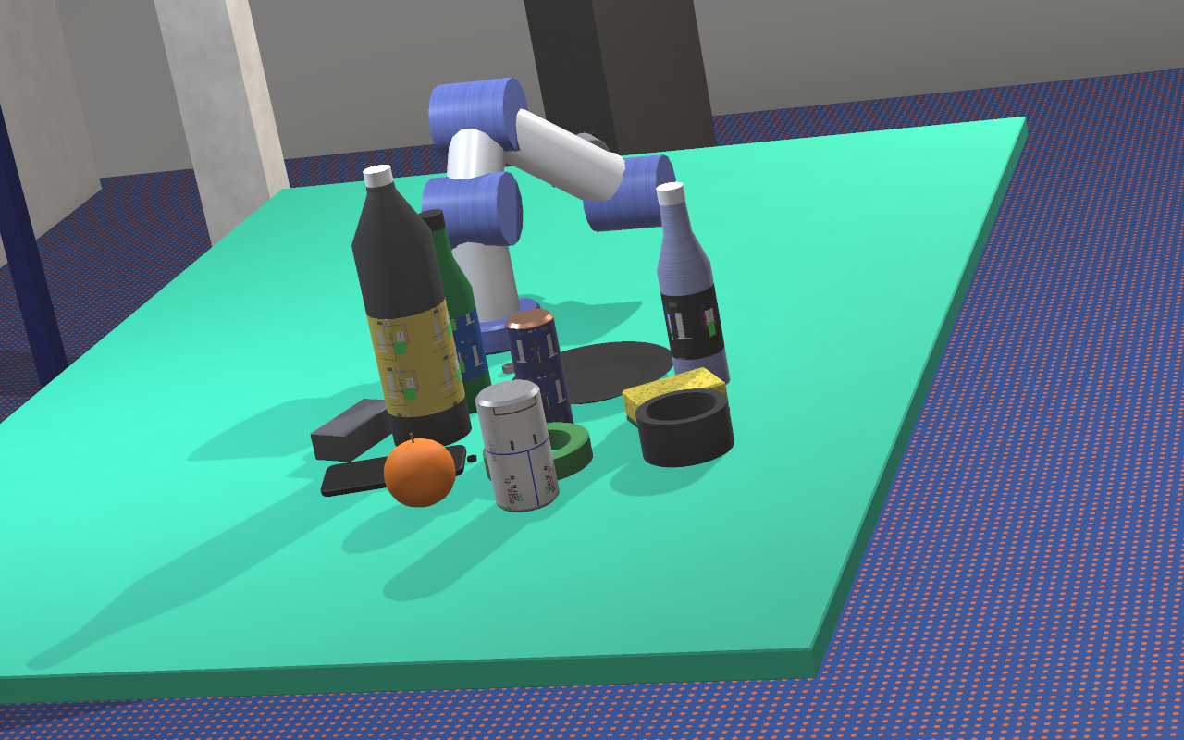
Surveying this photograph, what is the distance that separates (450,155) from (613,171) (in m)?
0.206

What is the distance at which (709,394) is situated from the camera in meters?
2.722

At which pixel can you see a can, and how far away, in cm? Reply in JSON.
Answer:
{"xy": [540, 360], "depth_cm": 278.4}

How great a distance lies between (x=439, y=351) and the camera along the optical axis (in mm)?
2824

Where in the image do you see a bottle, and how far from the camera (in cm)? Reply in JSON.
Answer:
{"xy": [408, 316], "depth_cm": 279.8}

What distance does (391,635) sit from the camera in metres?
2.413

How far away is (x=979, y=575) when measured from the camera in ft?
14.203

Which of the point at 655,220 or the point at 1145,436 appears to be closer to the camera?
the point at 655,220

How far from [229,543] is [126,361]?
71.3cm

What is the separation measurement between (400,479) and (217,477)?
0.314 m

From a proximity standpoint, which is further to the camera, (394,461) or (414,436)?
(414,436)

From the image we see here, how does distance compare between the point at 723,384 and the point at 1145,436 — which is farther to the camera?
the point at 1145,436

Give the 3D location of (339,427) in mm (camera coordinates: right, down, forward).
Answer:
(-280, 64, 2871)

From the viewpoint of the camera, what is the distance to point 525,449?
2609 millimetres

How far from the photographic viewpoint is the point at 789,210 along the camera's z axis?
345.3 centimetres

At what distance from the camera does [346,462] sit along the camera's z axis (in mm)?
2833

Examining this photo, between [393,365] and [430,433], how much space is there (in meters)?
0.086

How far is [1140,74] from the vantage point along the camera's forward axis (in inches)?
278.73

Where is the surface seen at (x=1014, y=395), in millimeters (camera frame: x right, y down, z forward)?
(822, 50, 5053)
